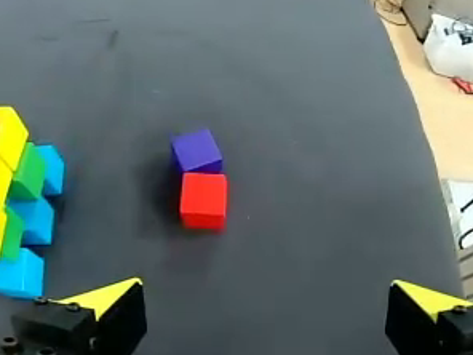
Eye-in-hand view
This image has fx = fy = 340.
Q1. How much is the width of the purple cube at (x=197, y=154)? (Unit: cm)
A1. approx. 3 centimeters

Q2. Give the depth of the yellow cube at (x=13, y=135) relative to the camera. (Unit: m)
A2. approx. 0.17 meters

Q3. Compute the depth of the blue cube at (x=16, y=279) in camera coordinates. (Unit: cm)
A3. approx. 17 centimeters

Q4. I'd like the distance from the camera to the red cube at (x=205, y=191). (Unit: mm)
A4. approx. 225 millimeters

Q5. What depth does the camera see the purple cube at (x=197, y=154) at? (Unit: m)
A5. approx. 0.24 meters

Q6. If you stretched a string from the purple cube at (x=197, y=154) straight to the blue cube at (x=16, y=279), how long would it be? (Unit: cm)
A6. approx. 16 centimeters

